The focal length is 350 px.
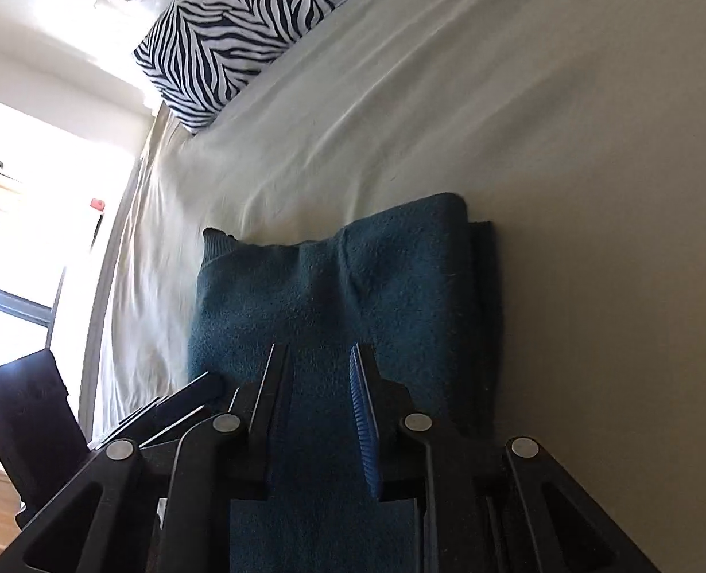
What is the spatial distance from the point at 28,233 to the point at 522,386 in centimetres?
271.6

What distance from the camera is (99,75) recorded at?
1371mm

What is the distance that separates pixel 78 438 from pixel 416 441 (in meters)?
0.25

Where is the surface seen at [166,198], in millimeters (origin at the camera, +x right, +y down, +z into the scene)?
(-358, -168, 603)

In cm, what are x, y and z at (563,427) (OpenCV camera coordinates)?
(9.3, 6.2, 12.6)

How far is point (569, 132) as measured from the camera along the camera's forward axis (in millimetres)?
155

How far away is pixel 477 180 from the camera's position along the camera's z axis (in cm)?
19.0

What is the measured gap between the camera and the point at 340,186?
0.27 meters

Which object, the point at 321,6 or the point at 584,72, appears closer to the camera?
the point at 584,72

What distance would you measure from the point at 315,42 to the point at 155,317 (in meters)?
0.46

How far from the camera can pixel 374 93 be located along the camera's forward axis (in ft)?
0.90

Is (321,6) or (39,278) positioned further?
(39,278)

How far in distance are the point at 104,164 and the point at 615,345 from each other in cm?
227.1

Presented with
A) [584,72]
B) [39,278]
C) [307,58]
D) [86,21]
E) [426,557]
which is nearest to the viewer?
[426,557]

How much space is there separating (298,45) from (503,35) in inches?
14.19

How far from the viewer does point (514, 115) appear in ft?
0.59

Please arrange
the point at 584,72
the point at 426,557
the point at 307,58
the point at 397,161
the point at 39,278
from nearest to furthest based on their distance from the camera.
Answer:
the point at 426,557
the point at 584,72
the point at 397,161
the point at 307,58
the point at 39,278

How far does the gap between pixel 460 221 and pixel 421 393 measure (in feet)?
0.27

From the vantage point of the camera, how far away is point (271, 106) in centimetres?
42.1

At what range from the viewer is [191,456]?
65 millimetres

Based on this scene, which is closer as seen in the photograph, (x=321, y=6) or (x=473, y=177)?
(x=473, y=177)

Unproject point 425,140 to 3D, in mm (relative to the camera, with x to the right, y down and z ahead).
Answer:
(51, -99, 226)

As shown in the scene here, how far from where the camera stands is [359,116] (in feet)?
0.92
